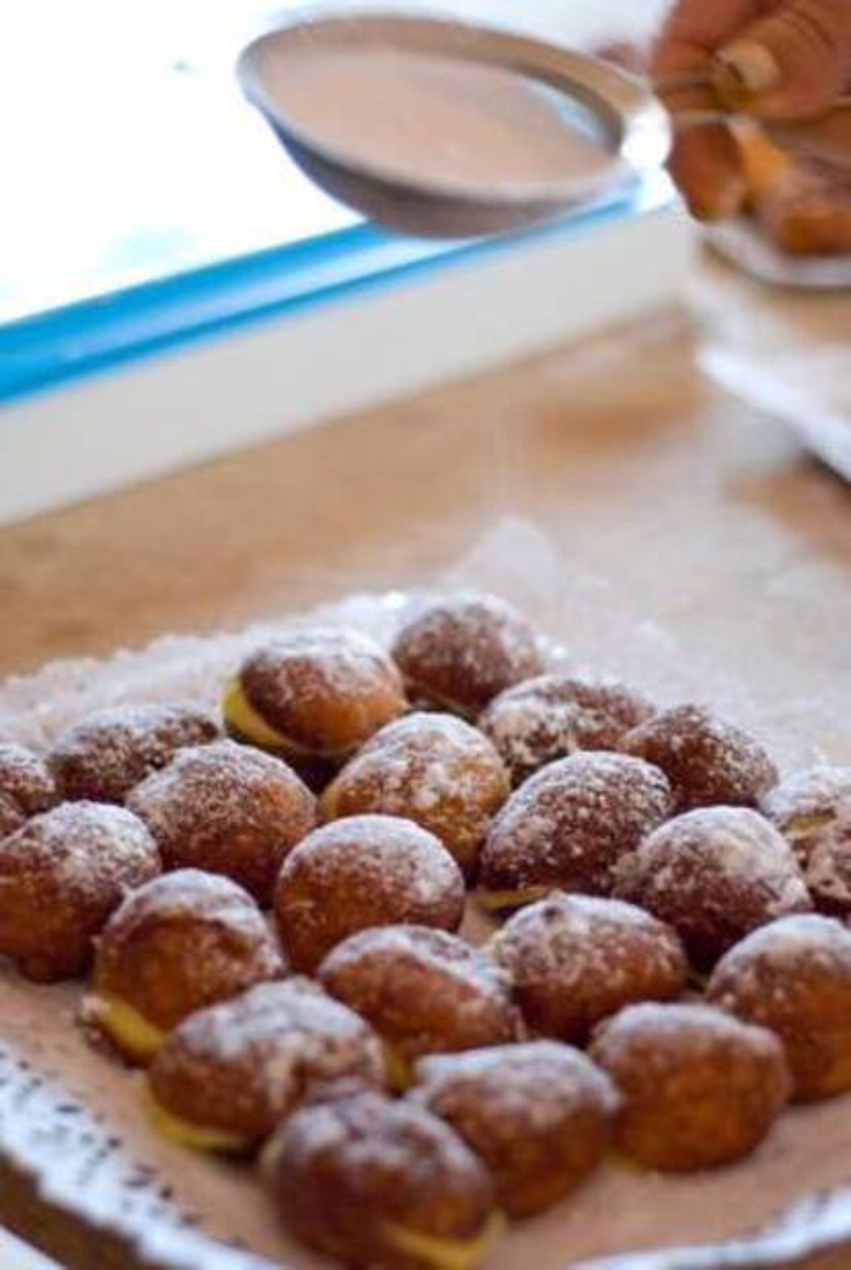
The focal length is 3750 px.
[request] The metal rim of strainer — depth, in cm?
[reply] 103.2
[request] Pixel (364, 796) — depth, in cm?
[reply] 96.6
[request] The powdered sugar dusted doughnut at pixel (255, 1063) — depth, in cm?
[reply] 85.4
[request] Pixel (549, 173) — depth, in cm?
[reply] 98.8
